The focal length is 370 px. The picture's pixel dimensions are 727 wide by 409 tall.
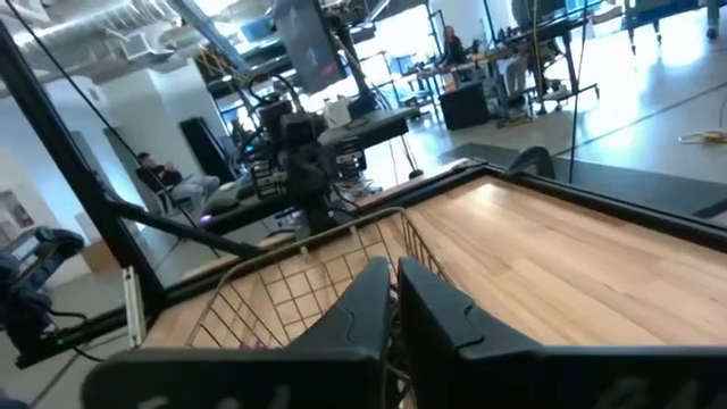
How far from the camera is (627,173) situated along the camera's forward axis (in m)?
2.417

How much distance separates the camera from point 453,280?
486 millimetres

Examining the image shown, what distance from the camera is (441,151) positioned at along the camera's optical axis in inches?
176.12

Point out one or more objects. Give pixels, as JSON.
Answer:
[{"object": "person", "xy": [159, 176]}]

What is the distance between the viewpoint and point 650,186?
85.82 inches

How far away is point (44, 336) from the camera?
2.385ft

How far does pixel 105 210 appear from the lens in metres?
0.672

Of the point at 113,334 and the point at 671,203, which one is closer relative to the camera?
the point at 113,334

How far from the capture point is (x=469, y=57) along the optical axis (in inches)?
198.75

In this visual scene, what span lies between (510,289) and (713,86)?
4248 mm

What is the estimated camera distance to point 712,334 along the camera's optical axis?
301mm

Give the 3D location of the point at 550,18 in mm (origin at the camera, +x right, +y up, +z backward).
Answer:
(2345, 2320, -4508)

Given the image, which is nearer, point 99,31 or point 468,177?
point 468,177

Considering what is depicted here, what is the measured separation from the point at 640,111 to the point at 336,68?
350.0 centimetres

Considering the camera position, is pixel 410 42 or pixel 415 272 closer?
pixel 415 272

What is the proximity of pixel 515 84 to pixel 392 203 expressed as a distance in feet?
15.755

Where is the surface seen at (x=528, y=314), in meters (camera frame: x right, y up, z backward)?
(0.177, -0.112, -0.385)

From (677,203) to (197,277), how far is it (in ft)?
7.696
